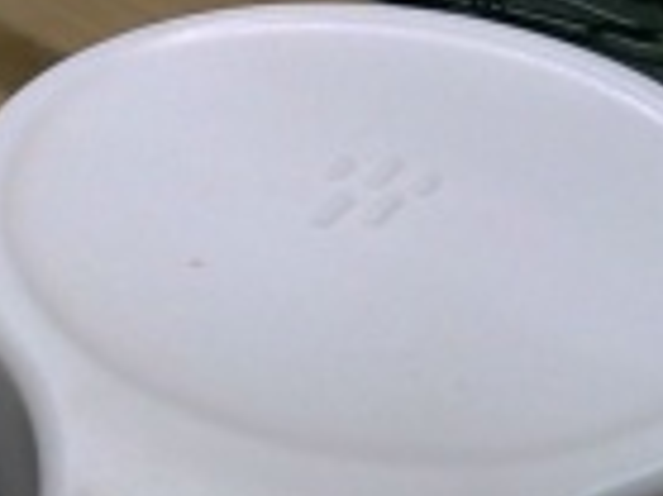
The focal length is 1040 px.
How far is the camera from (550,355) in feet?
0.224

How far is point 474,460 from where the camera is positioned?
0.061 meters

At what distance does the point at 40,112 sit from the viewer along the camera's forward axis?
0.084m

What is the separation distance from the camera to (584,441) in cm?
6.3

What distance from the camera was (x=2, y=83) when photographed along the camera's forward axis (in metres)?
0.489

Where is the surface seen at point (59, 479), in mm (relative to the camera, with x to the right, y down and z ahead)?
(-16, 13, 58)

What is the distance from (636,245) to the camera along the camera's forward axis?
0.077 m

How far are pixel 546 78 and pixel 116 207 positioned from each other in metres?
0.041

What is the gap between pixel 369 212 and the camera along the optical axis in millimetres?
78

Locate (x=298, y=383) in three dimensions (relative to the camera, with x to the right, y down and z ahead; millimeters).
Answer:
(-2, 8, 64)

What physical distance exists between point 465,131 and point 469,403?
30 mm

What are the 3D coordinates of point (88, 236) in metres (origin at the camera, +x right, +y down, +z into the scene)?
(-0.018, -0.001, 0.073)

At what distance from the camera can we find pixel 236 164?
0.081 meters

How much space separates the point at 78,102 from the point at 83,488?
39mm

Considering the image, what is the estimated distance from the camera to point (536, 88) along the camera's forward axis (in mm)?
92
